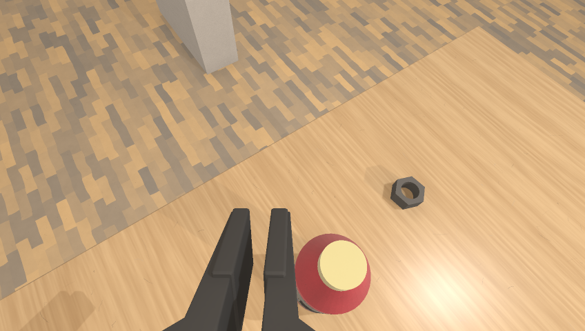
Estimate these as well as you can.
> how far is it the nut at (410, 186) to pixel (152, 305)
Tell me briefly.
Just about 30.5 centimeters.
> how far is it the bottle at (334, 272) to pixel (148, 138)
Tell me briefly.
Just about 129.0 centimeters.
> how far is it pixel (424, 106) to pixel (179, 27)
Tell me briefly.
Just about 139.7 centimeters.
